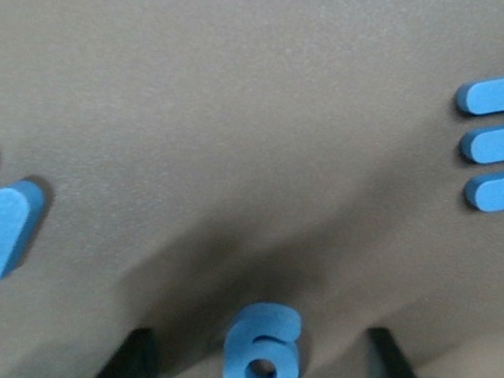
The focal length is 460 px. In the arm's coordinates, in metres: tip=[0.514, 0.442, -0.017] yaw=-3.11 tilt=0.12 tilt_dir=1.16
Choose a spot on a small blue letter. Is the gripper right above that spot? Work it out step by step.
Small blue letter: at (260, 367)
Spot straight below the gripper: (261, 341)
Offset right in the image ≈ 0.001 m
Offset up in the image ≈ 0.001 m
Image right, in the arm's axes = (cos(yaw), sin(yaw)) = (cos(-3.11), sin(-3.11)) = (-1.000, -0.032)
Image up, in the arm's axes = (-sin(yaw), cos(yaw)) = (0.032, -1.000)
Move = offset right * image right + offset up * image up = 0.001 * (-1.000, -0.032) + 0.001 * (0.032, -1.000) = (-0.001, -0.001) m
Goal = tip + move = (0.514, 0.442) + (-0.001, -0.001) = (0.513, 0.441) m
Length of the move = sqrt((-0.001)^2 + (-0.001)^2) = 0.001 m
Lined up (within 0.02 m)? 0.001 < 0.02, so yes
